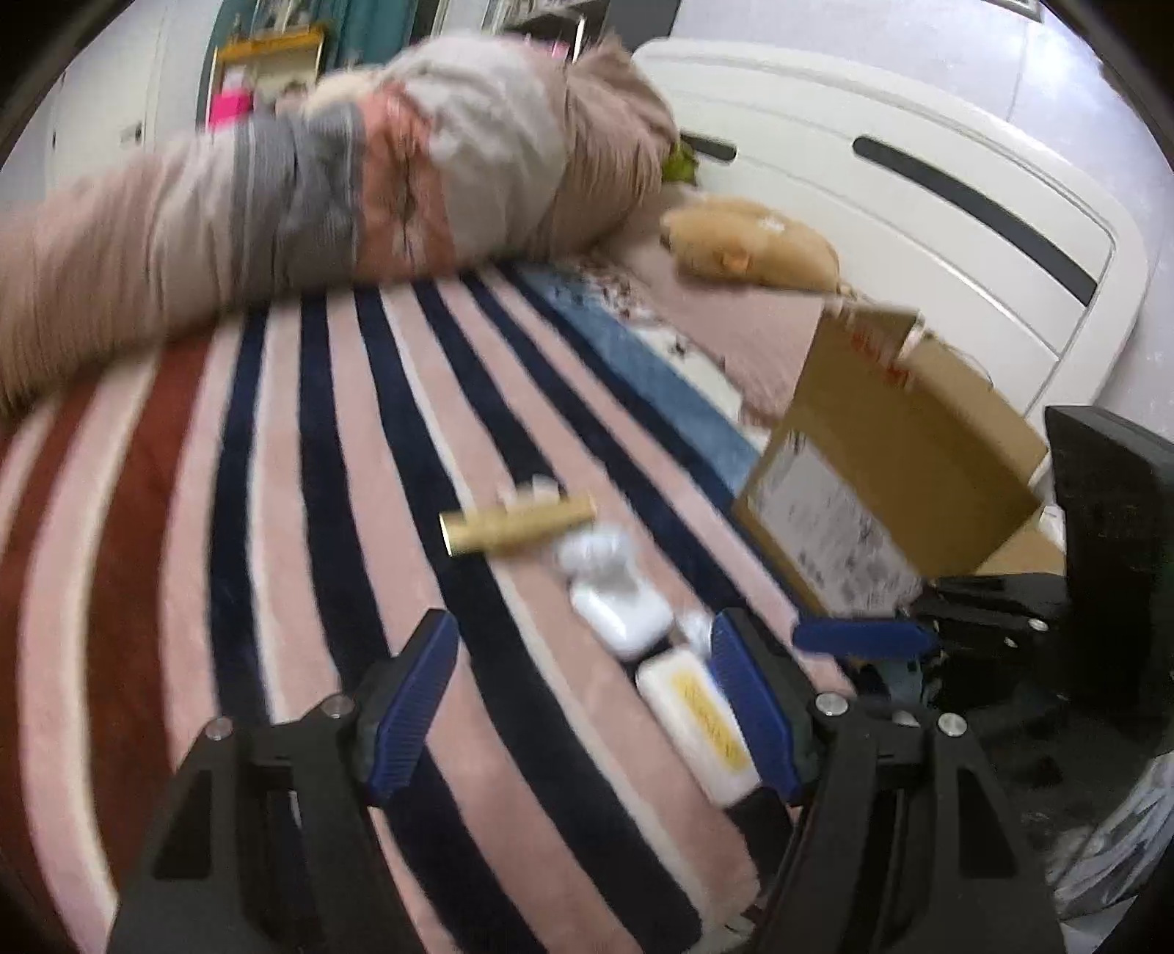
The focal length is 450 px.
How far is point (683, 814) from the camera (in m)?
0.172
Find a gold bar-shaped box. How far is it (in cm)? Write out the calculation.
Location: (499, 528)
Edges: (443, 535), (596, 515)
Apparent span = √((596 - 443)² + (535 - 515)²) = 154 px
Actual span ≈ 8.8 cm
Depth = focal length × actual span / apparent span = 450 × 8.8 / 154 = 25.7 cm
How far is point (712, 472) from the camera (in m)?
0.353
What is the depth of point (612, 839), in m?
0.158
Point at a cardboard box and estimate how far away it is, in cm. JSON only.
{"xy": [894, 472], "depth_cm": 19.3}
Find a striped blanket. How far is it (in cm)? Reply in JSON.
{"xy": [221, 528], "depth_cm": 21.2}
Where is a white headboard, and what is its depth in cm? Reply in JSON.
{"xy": [870, 177], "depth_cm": 55.5}
